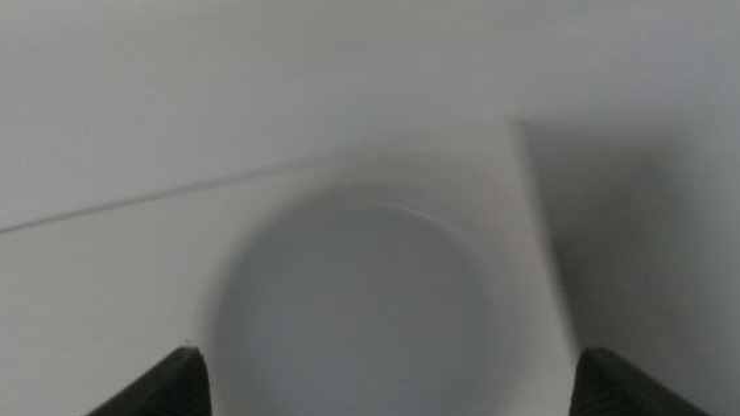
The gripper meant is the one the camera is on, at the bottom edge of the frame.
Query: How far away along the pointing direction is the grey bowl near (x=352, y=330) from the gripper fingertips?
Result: Approx. 22.9 centimeters.
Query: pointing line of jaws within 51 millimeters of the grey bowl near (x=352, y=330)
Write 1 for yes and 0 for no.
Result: 0
